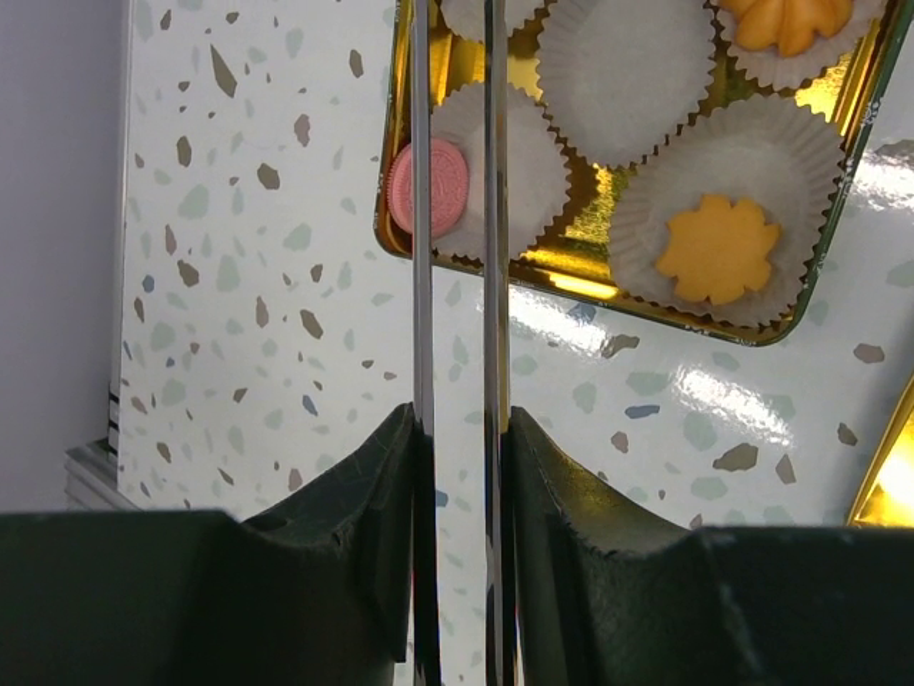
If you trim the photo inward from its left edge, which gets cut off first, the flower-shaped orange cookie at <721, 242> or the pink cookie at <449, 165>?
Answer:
The pink cookie.
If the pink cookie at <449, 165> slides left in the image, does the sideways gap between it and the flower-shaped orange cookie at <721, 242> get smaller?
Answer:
No.
